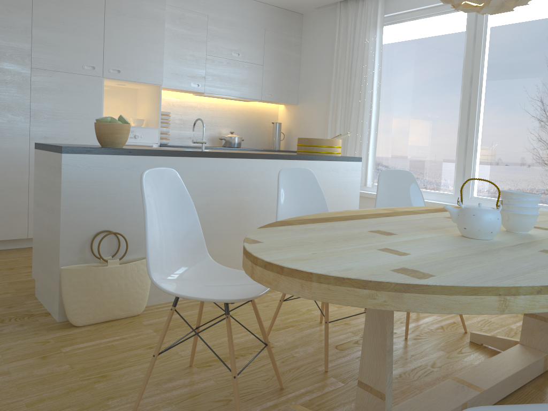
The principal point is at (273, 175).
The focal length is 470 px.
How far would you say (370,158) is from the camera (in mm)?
5138

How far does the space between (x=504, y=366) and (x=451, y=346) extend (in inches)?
17.0

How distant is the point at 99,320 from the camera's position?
2.56 m

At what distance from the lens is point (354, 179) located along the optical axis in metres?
3.97

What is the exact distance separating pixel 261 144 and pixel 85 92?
2.58m

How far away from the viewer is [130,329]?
2506 mm

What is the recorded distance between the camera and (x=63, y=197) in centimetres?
252

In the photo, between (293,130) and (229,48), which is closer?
(229,48)

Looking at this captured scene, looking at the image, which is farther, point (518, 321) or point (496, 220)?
point (518, 321)

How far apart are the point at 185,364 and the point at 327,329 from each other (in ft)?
2.18

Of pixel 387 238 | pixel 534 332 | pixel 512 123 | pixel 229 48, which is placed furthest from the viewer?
pixel 229 48

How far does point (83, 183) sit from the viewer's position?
2.57 metres

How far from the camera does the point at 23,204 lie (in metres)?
4.03

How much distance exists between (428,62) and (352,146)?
118 cm

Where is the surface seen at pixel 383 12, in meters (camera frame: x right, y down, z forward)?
(1.17, -1.75, 5.08)

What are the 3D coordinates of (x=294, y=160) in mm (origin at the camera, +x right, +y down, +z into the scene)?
(153, -114, 3528)

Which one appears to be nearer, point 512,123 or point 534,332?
point 534,332

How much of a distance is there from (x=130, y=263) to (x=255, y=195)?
102cm

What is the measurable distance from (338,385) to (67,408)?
1.08 m

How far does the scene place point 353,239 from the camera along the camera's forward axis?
153 cm

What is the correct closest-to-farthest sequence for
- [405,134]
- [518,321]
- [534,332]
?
[534,332] < [518,321] < [405,134]

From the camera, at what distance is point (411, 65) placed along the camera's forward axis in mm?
4935

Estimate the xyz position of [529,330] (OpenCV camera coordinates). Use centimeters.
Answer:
(125, 76, 232)
